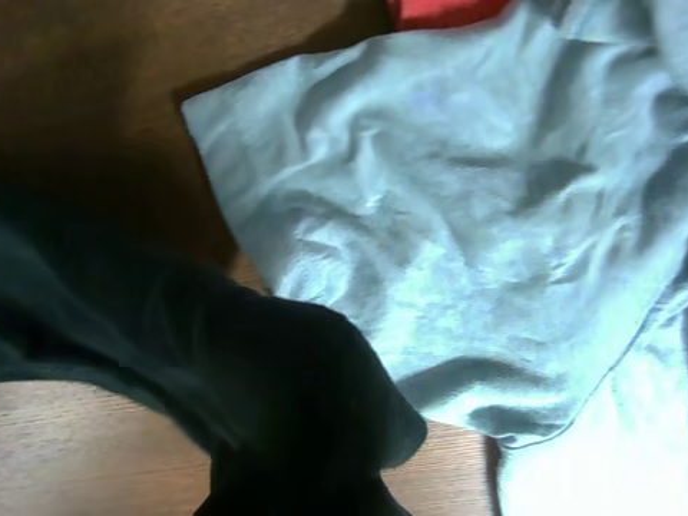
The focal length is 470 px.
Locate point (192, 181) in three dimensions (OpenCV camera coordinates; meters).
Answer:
(-0.059, -0.030, 0.175)

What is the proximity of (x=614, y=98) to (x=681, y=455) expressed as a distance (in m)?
0.18

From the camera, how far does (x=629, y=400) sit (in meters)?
0.22

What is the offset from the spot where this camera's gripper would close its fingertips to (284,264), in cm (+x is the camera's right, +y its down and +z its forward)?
(-1.4, -3.2, 9.0)

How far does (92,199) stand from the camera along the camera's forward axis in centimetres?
17.7

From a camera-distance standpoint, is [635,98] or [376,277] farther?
[376,277]

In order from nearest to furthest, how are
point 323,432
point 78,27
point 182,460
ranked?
point 323,432 < point 78,27 < point 182,460

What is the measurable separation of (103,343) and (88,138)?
3.36 inches

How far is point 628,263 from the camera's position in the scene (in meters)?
0.18

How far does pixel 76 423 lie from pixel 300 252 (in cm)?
15.6

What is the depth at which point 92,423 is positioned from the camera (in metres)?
0.23

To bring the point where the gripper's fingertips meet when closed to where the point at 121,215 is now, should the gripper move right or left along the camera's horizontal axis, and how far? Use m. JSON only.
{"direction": "left", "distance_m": 0.080}

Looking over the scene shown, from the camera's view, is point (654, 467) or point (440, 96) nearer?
point (440, 96)

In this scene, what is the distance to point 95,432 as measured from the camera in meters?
0.23

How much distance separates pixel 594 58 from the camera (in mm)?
155

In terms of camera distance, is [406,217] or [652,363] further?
[652,363]

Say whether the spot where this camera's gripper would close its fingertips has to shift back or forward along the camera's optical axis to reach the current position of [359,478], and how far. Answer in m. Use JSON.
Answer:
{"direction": "back", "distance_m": 0.031}

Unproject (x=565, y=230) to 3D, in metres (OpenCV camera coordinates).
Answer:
(0.079, -0.010, 0.174)

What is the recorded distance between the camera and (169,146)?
6.65 inches

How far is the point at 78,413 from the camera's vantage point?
0.738 ft

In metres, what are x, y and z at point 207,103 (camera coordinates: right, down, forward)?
(-0.049, -0.055, 0.160)

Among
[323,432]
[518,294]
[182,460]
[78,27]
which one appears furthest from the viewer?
[182,460]

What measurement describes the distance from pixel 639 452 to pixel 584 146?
163 millimetres

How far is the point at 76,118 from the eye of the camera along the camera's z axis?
0.16 m

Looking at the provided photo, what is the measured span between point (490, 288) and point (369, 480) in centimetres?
14.4

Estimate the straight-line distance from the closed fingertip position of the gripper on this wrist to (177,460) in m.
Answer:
0.18

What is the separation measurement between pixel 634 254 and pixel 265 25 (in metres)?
0.15
